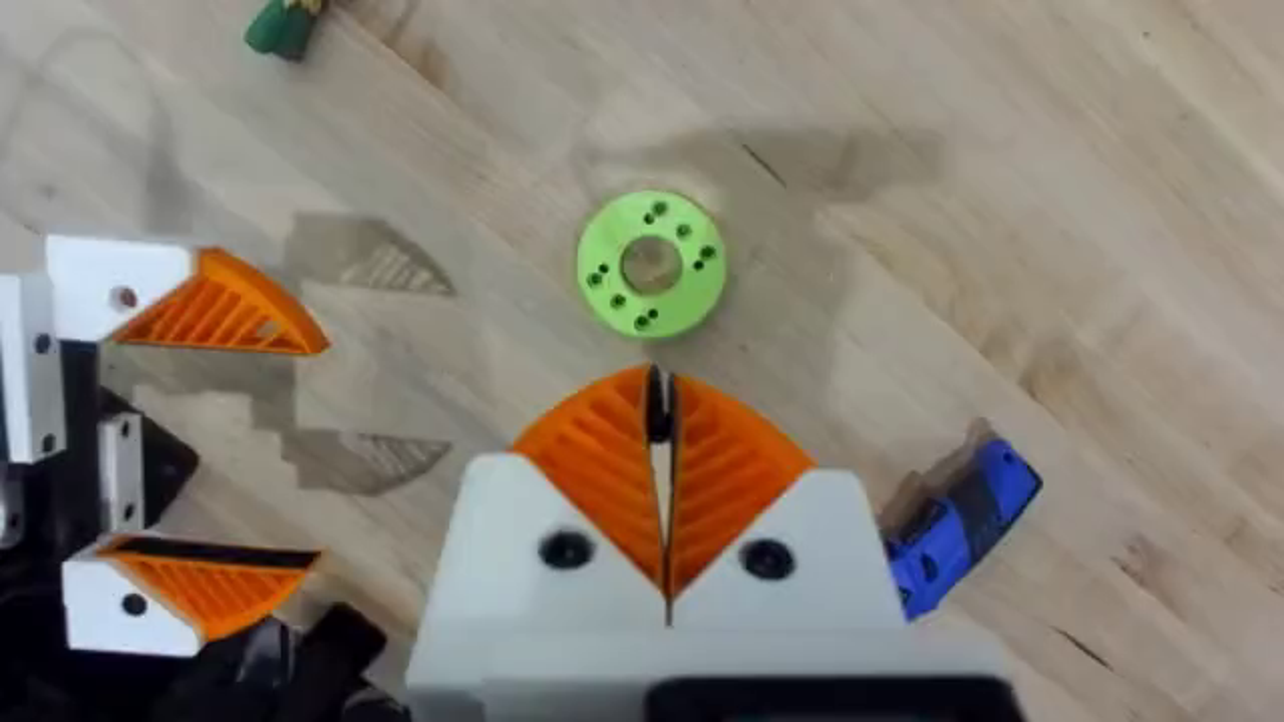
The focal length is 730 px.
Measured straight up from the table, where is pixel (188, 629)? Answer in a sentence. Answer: Relative to the table, the height of pixel (188, 629) is 19.3 cm.
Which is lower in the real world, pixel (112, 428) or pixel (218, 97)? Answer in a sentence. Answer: Of pixel (112, 428) and pixel (218, 97), pixel (218, 97) is lower.
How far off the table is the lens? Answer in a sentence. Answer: The lens's height over the table is 46.1 cm.
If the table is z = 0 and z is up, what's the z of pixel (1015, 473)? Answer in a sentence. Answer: Pixel (1015, 473) is 3.4 cm above the table.
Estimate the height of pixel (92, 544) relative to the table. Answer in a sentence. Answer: Relative to the table, the height of pixel (92, 544) is 18.0 cm.
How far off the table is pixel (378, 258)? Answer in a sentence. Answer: Pixel (378, 258) is 0.0 cm above the table.
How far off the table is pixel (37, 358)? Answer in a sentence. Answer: Relative to the table, the height of pixel (37, 358) is 19.8 cm.
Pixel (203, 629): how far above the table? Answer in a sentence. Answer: Pixel (203, 629) is 18.9 cm above the table.
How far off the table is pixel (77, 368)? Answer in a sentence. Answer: Pixel (77, 368) is 18.2 cm above the table.
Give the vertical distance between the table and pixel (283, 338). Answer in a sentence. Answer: Relative to the table, the height of pixel (283, 338) is 17.4 cm.
